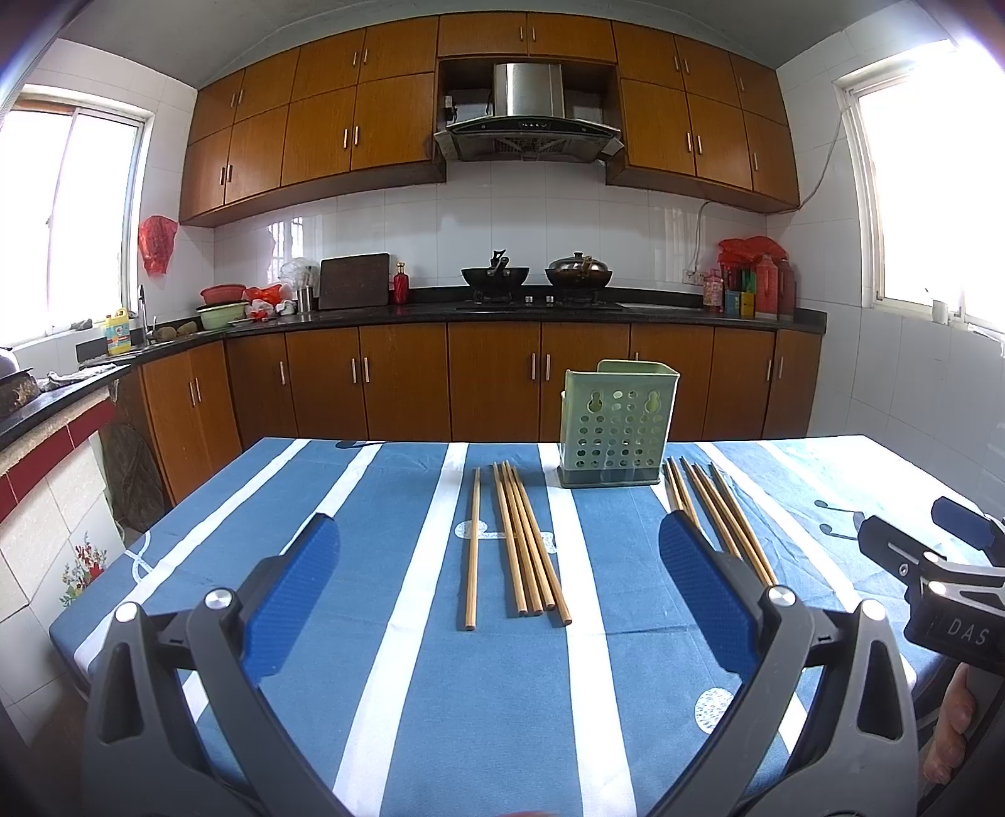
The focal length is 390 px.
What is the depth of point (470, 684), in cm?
20.5
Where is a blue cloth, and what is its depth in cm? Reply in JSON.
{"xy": [487, 738], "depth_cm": 16.4}
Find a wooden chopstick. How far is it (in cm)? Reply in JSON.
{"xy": [500, 492], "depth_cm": 44.4}
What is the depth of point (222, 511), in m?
0.367
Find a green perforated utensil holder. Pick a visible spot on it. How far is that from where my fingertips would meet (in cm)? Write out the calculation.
Where the fingertips would meet: pixel (500, 510), depth ≈ 13.1 cm
Green perforated utensil holder: pixel (619, 406), depth ≈ 42.5 cm
Ahead = object depth - fingertip depth = 42.5 - 13.1 = 29.4 cm
Right of the fingertips ≈ 13.5 cm
Down from the fingertips ≈ -3.8 cm
Distance = √(ahead² + right² + down²) = √(29.4² + 13.5² + (-3.8)²) = 32.6 cm
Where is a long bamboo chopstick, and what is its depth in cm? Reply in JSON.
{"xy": [535, 528], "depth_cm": 37.4}
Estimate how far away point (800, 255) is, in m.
1.606
